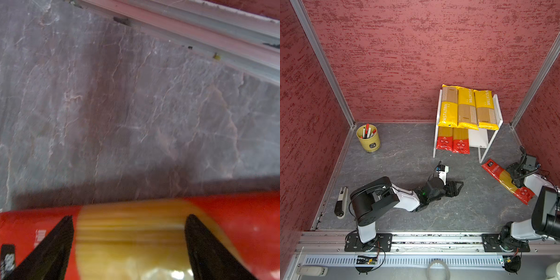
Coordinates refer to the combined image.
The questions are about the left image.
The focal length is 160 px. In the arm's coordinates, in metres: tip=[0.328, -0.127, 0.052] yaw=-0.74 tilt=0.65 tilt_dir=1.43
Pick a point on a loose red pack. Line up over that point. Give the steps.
Loose red pack: at (269, 218)
Going straight down, the gripper lands at: (134, 215)
Error right in the image ≈ 0.075 m
Error up in the image ≈ 0.009 m
Image right, in the arm's axes = (cos(yaw), sin(yaw)) = (cos(-0.74), sin(-0.74)) = (0.738, -0.674)
Image up, in the arm's axes = (-sin(yaw), cos(yaw)) = (0.674, 0.738)
Move = error right * image right + error up * image up = 0.075 * (0.738, -0.674) + 0.009 * (0.674, 0.738) = (0.061, -0.044) m
Goal = tip + move = (0.328, -0.127) + (0.061, -0.044) = (0.389, -0.171) m
Length of the move = sqrt(0.061^2 + (-0.044)^2) = 0.075 m
Lined up already (within 0.02 m)? 0.075 >= 0.02, so no
